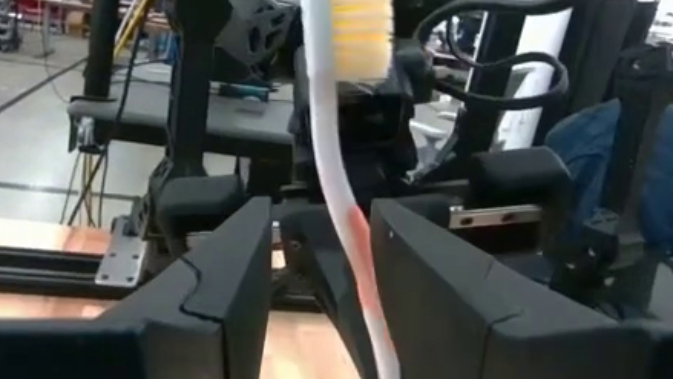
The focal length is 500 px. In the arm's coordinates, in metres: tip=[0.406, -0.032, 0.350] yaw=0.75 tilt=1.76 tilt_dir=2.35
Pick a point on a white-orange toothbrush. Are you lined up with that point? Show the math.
White-orange toothbrush: pixel (342, 36)
Where the gripper would land if lowered vertically: (323, 216)
Gap right in the image ≈ -0.005 m (measured in the arm's xy plane; from this camera angle, the point appears right of the landing spot)
Gap up in the image ≈ -0.008 m (measured in the arm's xy plane; from this camera angle, the point appears above the landing spot)
Image right, in the arm's axes = (cos(yaw), sin(yaw)) = (cos(0.75), sin(0.75)) = (0.732, 0.682)
Image up, in the arm's axes = (-sin(yaw), cos(yaw)) = (-0.682, 0.732)
Move = gap right * image right + gap up * image up = -0.005 * (0.732, 0.682) + (-0.008) * (-0.682, 0.732) = (0.002, -0.009) m
Target = tip + move = (0.406, -0.032) + (0.002, -0.009) = (0.408, -0.041) m
Distance to move = sqrt(0.002^2 + (-0.009)^2) = 0.009 m
Lined up (within 0.02 m)? 0.009 < 0.02, so yes
